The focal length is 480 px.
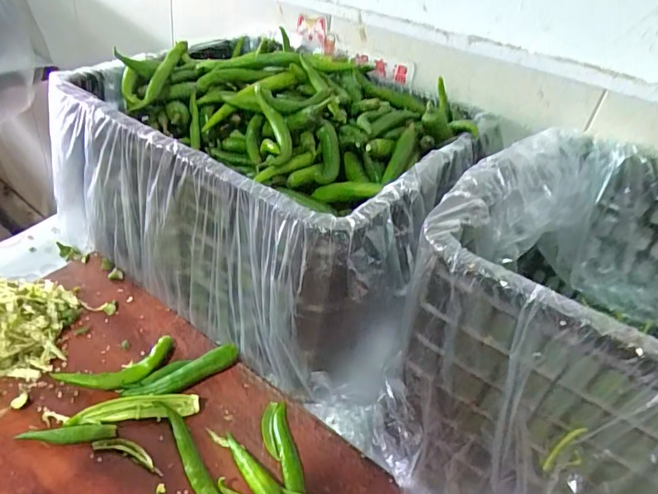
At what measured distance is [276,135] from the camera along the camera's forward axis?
1.823 feet

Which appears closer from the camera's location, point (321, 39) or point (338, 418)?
point (338, 418)

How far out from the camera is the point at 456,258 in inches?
14.40

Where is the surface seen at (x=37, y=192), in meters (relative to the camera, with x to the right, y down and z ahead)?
(-1.062, -0.200, 1.678)

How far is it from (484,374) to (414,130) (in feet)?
0.967

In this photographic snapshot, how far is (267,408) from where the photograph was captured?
54.8 centimetres

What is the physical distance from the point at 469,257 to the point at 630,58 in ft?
1.193

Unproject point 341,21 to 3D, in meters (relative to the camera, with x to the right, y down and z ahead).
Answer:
(0.018, -0.349, 0.752)

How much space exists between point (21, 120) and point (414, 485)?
1.619 m

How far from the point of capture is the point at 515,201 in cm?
47.8

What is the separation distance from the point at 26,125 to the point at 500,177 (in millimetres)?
1576

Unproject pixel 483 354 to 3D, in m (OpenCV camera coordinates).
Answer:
(0.125, 0.088, 0.406)

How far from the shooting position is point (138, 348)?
584 mm

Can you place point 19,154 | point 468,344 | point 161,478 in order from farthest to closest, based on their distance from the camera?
point 19,154 > point 161,478 > point 468,344

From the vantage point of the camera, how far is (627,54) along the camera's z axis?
558 mm

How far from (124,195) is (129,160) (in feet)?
0.212

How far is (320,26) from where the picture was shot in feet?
2.432

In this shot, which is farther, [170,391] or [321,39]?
[321,39]

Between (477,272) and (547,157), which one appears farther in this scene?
(547,157)

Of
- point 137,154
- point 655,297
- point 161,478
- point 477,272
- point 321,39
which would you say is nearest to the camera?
point 477,272

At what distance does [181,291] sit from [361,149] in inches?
11.77

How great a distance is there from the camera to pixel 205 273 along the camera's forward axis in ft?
1.881

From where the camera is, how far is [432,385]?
1.485 ft
